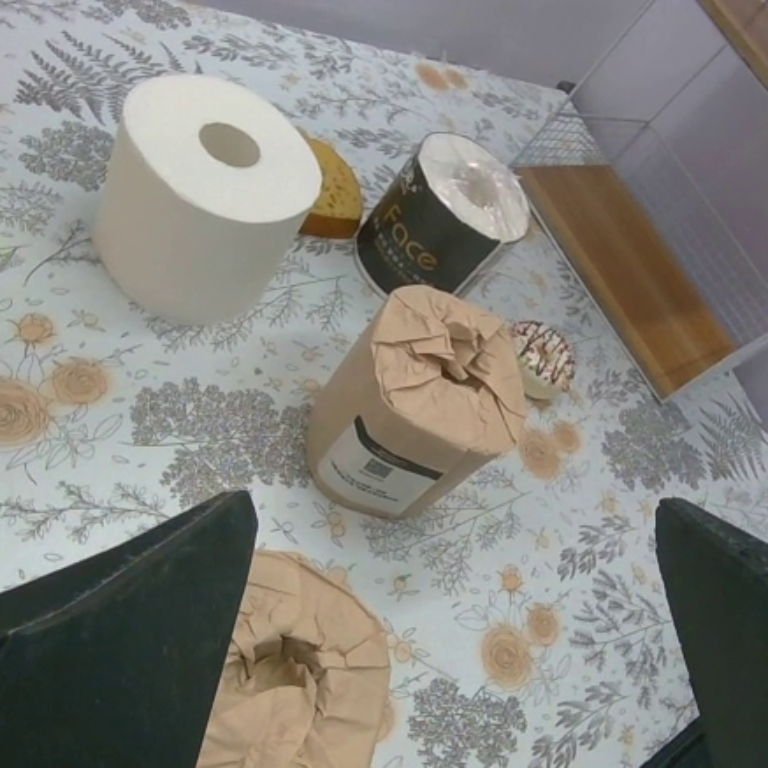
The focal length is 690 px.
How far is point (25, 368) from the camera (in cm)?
37.0
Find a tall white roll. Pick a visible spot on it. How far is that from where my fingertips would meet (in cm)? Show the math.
Where the fingertips would meet: at (452, 511), depth ≈ 14.9 cm
Tall white roll: at (213, 176), depth ≈ 37.0 cm
Ahead = object depth - fingertip depth = 37.0 - 14.9 = 22.1 cm
Right of the fingertips ≈ -13.1 cm
Down from the fingertips ≈ -15.4 cm
Straight-line distance = sqrt(ahead^2 + right^2 + down^2) = sqrt(22.1^2 + (-13.1)^2 + (-15.4)^2) = 30.0 cm
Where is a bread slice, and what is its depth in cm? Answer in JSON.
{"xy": [334, 218], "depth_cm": 52.6}
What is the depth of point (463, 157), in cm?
50.7
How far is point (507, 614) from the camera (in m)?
0.47
